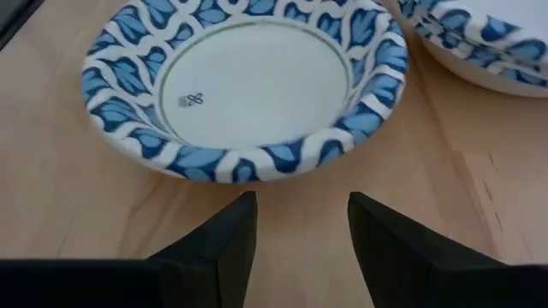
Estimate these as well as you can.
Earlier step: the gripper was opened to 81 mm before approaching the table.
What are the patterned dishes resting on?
They are resting on a light brown wooden surface.
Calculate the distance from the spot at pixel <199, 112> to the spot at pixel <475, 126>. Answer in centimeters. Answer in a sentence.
As the crow flies, the spot at pixel <199, 112> to the spot at pixel <475, 126> is 17.7cm.
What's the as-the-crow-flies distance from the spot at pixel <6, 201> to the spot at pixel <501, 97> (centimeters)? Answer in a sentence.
The actual distance between the spot at pixel <6, 201> and the spot at pixel <501, 97> is close to 31.3cm.
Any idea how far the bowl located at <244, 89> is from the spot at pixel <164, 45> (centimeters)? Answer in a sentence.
Going straight from the bowl located at <244, 89> to the spot at pixel <164, 45> covers 6.8cm.
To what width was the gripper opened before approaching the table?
81 mm
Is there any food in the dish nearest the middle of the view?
No, it is empty apart from a small dark mark on its surface.
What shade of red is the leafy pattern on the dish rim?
It's blue, not red.
